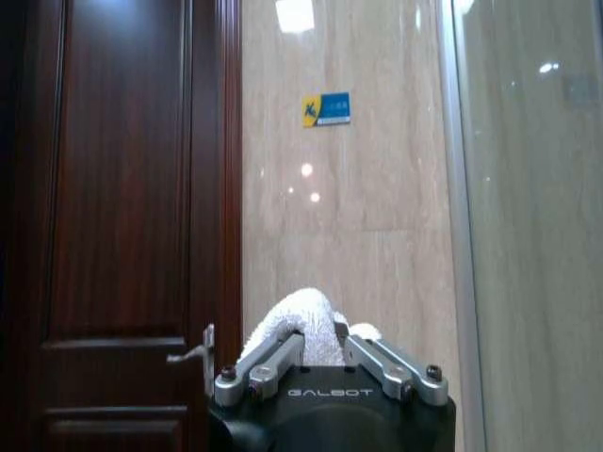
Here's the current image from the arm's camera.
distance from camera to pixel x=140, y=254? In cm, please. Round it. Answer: 90
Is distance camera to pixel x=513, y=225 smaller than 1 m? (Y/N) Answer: Y
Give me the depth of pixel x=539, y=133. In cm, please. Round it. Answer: 73
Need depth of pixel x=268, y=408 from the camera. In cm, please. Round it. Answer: 13
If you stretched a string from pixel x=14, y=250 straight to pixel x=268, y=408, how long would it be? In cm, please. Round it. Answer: 118
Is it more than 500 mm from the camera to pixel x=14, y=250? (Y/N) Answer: Y
